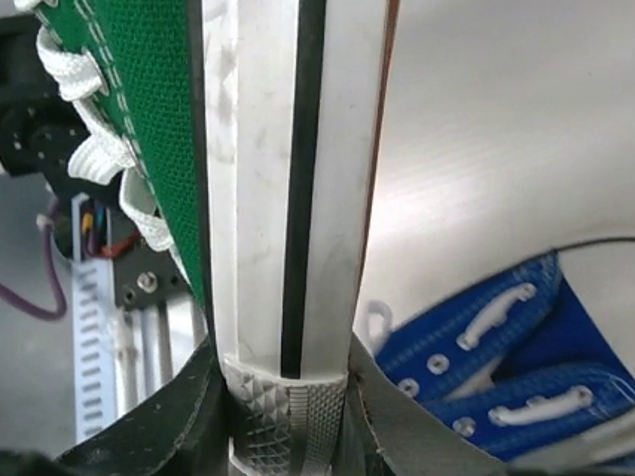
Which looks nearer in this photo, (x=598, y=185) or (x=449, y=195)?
(x=598, y=185)

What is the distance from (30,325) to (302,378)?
42.9 cm

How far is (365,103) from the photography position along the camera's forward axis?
7.5cm

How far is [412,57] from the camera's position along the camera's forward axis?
0.38 meters

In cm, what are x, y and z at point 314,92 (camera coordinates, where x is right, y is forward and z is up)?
(0.0, 7.3, 1.8)

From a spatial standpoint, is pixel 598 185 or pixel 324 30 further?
pixel 598 185

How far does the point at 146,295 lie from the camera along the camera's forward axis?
40.4 centimetres

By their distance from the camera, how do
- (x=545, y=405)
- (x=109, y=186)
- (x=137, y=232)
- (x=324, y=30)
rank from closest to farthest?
1. (x=324, y=30)
2. (x=545, y=405)
3. (x=109, y=186)
4. (x=137, y=232)

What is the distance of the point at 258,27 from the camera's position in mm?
69

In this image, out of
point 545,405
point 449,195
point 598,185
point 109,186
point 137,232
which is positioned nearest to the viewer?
point 545,405

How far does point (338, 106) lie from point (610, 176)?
274 mm

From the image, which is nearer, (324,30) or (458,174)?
(324,30)

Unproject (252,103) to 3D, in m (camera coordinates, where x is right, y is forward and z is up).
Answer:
(-0.008, 0.073, 0.017)

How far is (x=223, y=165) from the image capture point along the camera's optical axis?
0.08 metres

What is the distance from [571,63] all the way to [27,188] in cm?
43.6

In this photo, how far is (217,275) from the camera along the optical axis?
8.9 cm

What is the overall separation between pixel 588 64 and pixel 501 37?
0.174 feet

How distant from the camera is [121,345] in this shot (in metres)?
0.40

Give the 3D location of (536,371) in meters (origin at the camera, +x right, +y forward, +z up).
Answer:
(0.094, 0.250, -0.057)

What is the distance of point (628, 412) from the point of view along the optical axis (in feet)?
0.80

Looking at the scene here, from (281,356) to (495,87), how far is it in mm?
295

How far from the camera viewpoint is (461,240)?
328 mm
